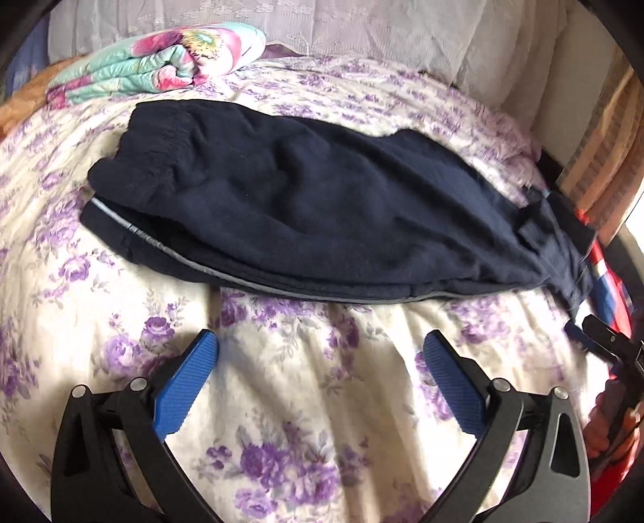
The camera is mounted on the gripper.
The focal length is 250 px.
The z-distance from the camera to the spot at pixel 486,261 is 15cm.
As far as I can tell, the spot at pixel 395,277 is 13cm from the camera.
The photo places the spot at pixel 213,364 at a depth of 10cm.
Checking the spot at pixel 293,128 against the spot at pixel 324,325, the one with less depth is the spot at pixel 324,325.
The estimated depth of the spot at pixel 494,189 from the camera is 29cm.
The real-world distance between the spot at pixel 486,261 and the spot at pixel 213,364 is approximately 18cm.
